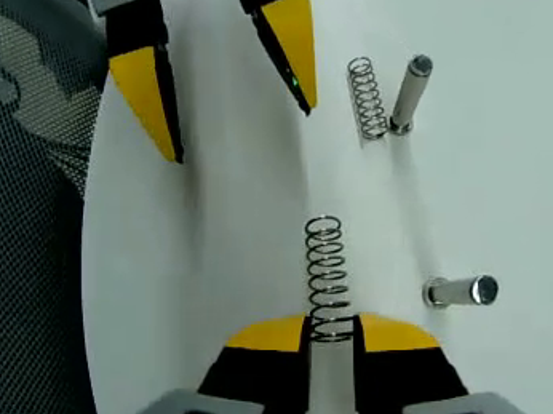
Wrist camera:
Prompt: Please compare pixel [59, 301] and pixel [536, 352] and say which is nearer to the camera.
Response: It looks like pixel [536, 352] is nearer.

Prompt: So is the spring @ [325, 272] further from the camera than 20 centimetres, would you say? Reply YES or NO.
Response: NO

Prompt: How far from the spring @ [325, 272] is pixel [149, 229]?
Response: About 10.4 centimetres, straight-line.

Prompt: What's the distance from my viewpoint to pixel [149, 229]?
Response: About 19.1 centimetres.

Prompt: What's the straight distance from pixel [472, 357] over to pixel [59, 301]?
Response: I get 25.8 centimetres.

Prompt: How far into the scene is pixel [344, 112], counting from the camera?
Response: Roughly 19.4 centimetres.

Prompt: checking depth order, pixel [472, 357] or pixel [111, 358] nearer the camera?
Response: Pixel [472, 357], it seems.

